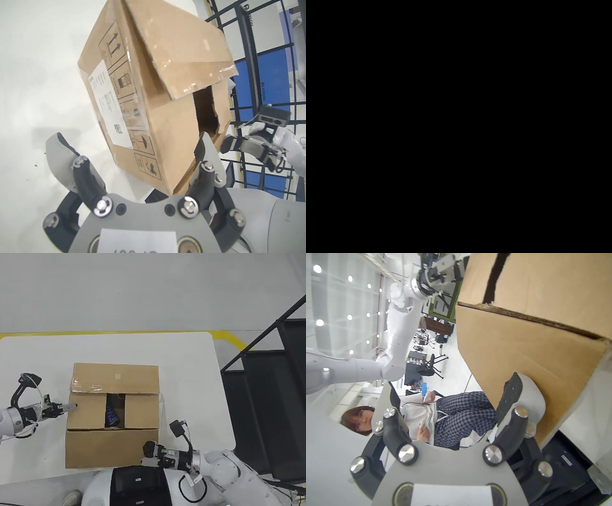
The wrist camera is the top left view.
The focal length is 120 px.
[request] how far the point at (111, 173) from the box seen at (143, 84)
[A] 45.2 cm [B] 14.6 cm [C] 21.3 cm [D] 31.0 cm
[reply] C
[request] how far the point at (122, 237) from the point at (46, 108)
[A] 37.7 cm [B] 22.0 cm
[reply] B
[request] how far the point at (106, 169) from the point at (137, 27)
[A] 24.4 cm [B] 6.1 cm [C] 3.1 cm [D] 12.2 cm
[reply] A
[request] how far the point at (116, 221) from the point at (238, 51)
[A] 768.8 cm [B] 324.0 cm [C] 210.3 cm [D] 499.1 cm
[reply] B
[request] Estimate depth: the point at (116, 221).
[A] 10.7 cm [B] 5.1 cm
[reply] B
